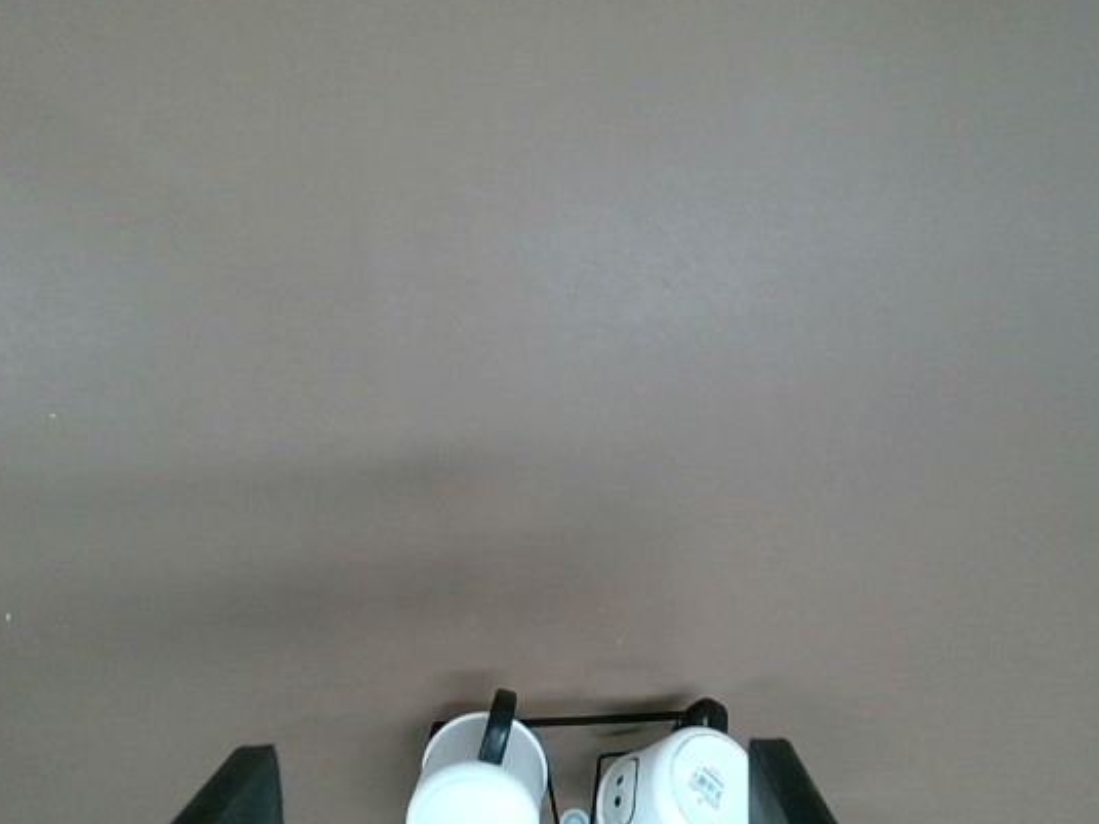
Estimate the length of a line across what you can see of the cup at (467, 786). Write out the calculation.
Physical span: about 8.3 cm
Edges: (419, 779), (540, 799)
Apparent span = sqrt((540 - 419)^2 + (799 - 779)^2) = 123 px
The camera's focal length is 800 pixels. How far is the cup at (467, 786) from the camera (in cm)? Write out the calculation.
Distance = focal length * physical span / apparent span = 800 * 8.3 / 123 = 54.0 cm
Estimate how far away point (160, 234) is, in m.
0.59
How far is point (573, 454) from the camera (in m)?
0.62
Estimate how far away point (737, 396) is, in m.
0.62
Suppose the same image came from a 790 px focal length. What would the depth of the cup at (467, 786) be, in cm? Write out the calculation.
Distance = focal length * physical span / apparent span = 790 * 8.3 / 123 = 53.3 cm
